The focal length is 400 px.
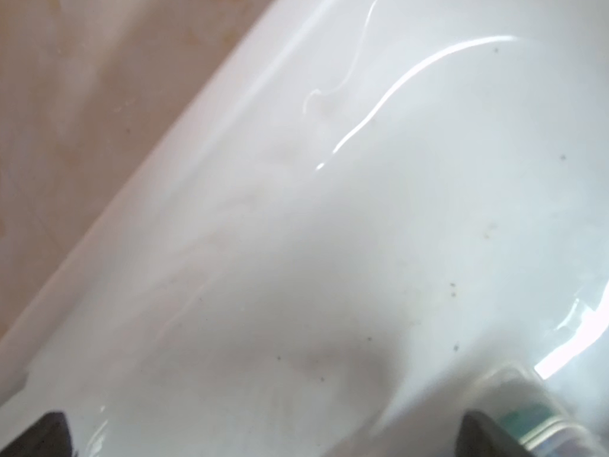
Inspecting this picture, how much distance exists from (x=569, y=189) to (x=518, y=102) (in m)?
0.024

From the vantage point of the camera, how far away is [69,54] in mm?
115

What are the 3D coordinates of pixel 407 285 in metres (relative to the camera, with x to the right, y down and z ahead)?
(0.028, 0.015, 0.117)

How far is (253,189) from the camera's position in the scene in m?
0.115

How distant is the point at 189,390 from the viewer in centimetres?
12.8

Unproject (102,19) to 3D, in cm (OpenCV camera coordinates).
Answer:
(-6.2, -5.9, 11.2)

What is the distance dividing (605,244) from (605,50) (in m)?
0.045

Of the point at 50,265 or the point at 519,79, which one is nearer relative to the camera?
the point at 519,79

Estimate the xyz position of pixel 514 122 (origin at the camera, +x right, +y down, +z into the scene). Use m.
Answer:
(0.052, -0.025, 0.106)

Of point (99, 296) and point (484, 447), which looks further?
point (99, 296)

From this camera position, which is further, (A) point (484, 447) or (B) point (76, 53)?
(B) point (76, 53)

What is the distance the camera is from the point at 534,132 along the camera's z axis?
0.106m

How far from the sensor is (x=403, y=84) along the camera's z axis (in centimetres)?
10.6

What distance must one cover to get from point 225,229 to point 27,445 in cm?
6.6

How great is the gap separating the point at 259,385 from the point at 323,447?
0.086ft

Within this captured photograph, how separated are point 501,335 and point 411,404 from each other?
1.23 inches

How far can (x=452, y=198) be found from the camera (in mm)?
111

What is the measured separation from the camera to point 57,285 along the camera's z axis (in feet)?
0.423

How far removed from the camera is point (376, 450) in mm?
127

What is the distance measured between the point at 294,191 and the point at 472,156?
47 mm

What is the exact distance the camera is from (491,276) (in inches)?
4.52
